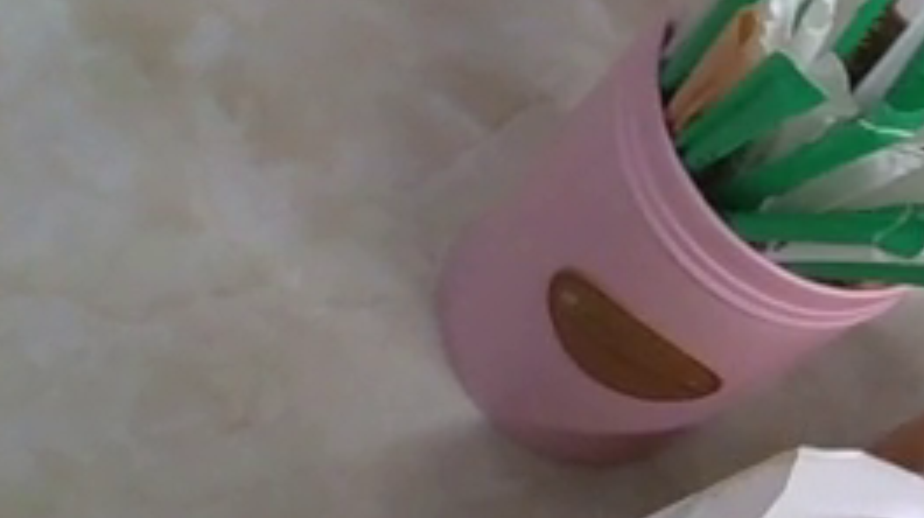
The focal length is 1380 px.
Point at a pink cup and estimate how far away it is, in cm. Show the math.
Position in the image: (607, 313)
Endpoints: (530, 175), (734, 401)
Size in the image = √((734 - 530)² + (401 - 175)²) = 304 px
Real size ≈ 9.0 cm
Depth = focal length × real size / size in the image = 1380 × 9.0 / 304 = 40.9 cm
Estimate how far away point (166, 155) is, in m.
0.45
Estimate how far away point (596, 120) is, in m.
0.37
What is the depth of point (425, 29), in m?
0.51
